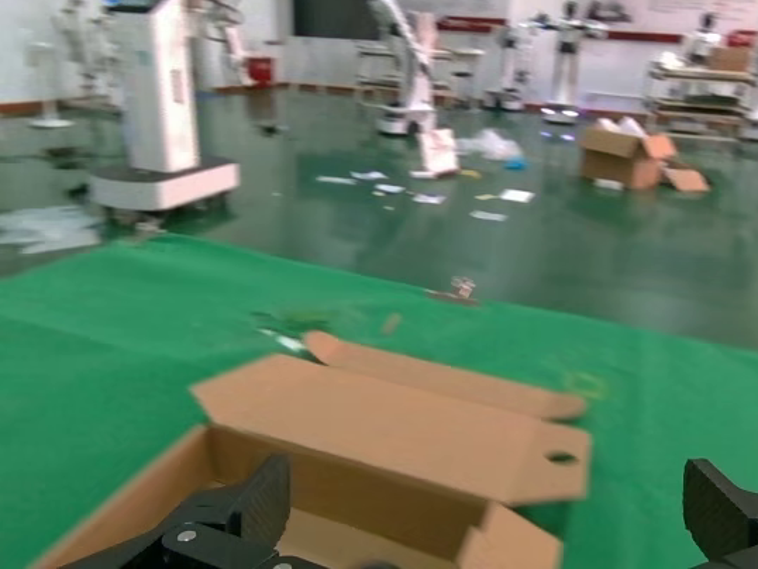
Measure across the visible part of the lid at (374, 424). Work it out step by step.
Physical span: about 32.2 cm
Endpoints: (204, 382), (586, 478)
Span in pixels = sqrt((586 - 204)^2 + (478 - 382)^2) = 394 px
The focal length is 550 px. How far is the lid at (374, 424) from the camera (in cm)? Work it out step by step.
Distance from the camera = focal length * physical span / span in pixels = 550 * 32.2 / 394 = 44.9 cm
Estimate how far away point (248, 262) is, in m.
0.818
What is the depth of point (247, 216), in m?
3.117
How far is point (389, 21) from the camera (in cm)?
488.9
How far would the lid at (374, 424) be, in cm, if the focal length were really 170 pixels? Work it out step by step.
Distance from the camera = focal length * physical span / span in pixels = 170 * 32.2 / 394 = 13.9 cm
